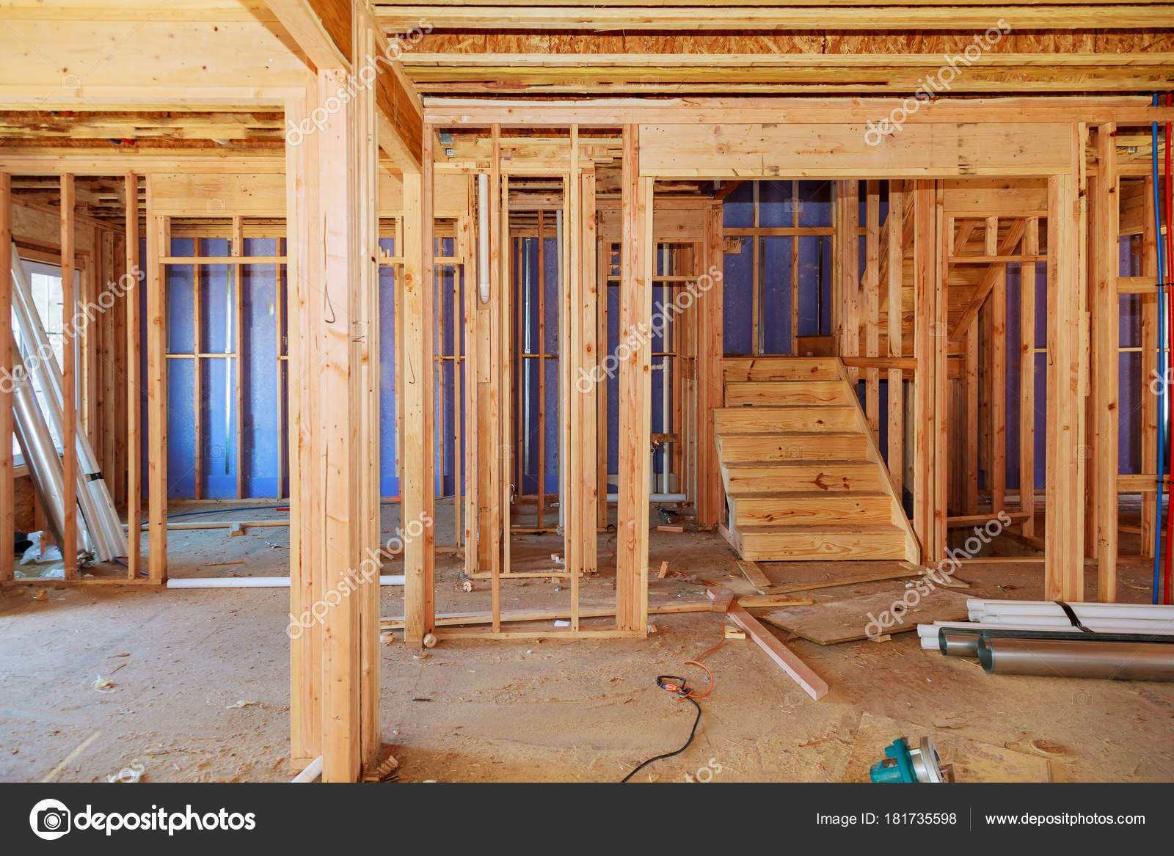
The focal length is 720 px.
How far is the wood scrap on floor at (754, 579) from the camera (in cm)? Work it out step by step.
Edge pixels: (740, 559), (767, 593)
Actual size parallel to the image plane ≈ 32.0 cm
Size in the image = √((767 - 740)² + (593 - 559)²) = 43 px
Distance = focal length · actual size / size in the image = 720 · 32.0 / 43 = 535.8 cm
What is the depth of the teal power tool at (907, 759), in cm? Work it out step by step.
Edge pixels: (869, 771), (953, 771)
Actual size parallel to the image plane ≈ 29.5 cm
Size in the image = 953 - 869 = 84 px
Distance = focal length · actual size / size in the image = 720 · 29.5 / 84 = 252.9 cm
